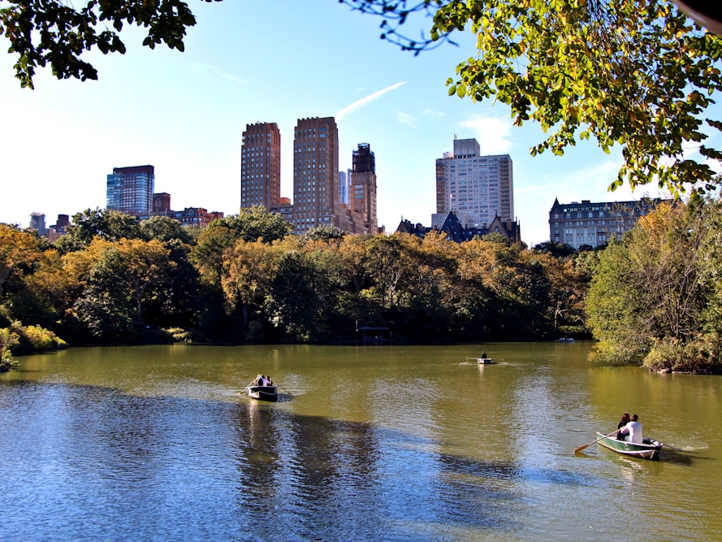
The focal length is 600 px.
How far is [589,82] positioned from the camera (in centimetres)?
607

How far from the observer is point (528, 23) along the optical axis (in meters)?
6.52

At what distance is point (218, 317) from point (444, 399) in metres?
38.2

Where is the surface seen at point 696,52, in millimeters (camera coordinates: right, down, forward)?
(3493, -2274, 6306)

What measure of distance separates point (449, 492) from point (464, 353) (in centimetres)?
3518

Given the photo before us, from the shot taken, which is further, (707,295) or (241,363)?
(241,363)

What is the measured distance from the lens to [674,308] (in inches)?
1272

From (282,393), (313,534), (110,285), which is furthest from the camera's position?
(110,285)

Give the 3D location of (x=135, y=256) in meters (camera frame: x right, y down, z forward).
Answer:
(-21.03, -1.36, 56.15)

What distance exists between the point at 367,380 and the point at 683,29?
24.9m

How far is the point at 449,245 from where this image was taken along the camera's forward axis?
6724cm

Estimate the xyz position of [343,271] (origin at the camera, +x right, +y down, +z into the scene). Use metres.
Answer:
(-1.87, 0.01, 63.05)

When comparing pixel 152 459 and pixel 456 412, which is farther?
pixel 456 412

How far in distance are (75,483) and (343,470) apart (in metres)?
5.86

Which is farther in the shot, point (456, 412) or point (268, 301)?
point (268, 301)

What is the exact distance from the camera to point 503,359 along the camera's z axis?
41.0 metres

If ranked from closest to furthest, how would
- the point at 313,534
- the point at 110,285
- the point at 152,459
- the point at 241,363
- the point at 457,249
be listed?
the point at 313,534, the point at 152,459, the point at 241,363, the point at 110,285, the point at 457,249

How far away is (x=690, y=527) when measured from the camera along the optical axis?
10.8 metres

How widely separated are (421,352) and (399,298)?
13537mm

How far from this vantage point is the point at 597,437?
650 inches

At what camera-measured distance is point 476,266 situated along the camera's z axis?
65685 mm

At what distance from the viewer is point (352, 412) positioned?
21.1 meters

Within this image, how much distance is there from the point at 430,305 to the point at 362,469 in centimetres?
4688
